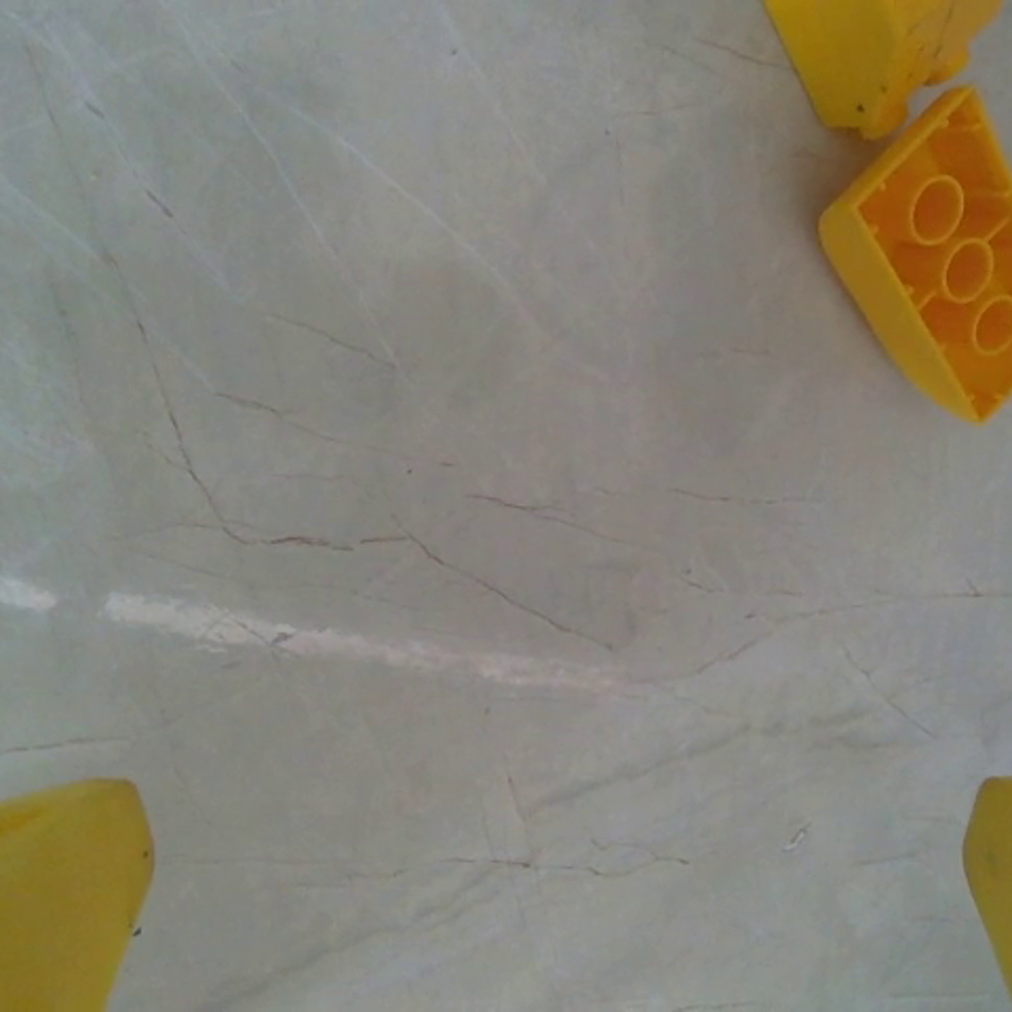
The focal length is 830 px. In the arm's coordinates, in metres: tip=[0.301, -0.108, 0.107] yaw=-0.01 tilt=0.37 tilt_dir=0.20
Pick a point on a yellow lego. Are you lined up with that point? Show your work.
Yellow lego: at (935, 243)
Going straight down, the gripper lands at: (397, 530)
Error right in the picture ≈ 0.107 m
Error up in the picture ≈ 0.054 m
Picture right, in the arm's axes = (cos(yaw), sin(yaw)) = (cos(-0.01), sin(-0.01)) = (1.000, -0.010)
Picture up, in the arm's axes = (-sin(yaw), cos(yaw)) = (0.010, 1.000)
Move = error right × picture right + error up × picture up = 0.107 × (1.000, -0.010) + 0.054 × (0.010, 1.000) = (0.108, 0.053) m
Goal = tip + move = (0.301, -0.108) + (0.108, 0.053) = (0.409, -0.055) m
Length of the move = √(0.108² + 0.053²) = 0.120 m
Lined up (within 0.02 m)? 0.120 ≥ 0.02, so no
